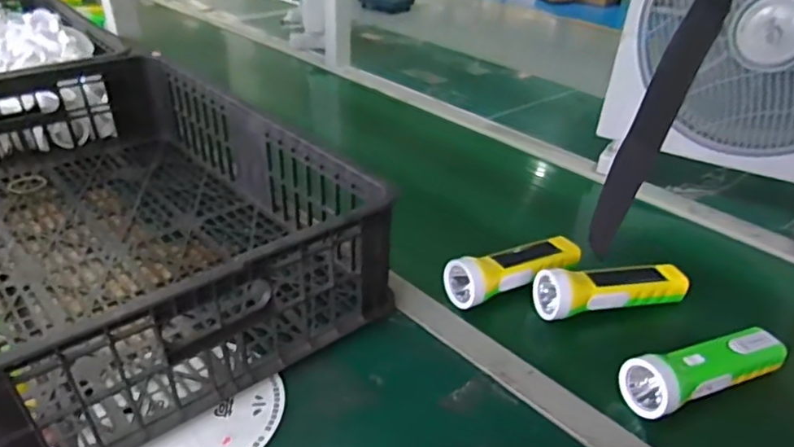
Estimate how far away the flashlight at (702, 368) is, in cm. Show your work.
Endpoints: (620, 393), (788, 351)
Actual size ≈ 16.4 cm
Size in pixels = √((788 - 620)² + (393 - 351)²) = 173 px
Focal length ≈ 580 px
Distance from the camera = focal length · actual size / size in pixels = 580 · 16.4 / 173 = 55.0 cm
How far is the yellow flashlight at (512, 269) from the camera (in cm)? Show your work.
Endpoints: (444, 291), (568, 239)
Actual size ≈ 15.6 cm
Size in pixels = √((568 - 444)² + (291 - 239)²) = 134 px
Distance from the camera = focal length · actual size / size in pixels = 580 · 15.6 / 134 = 67.5 cm
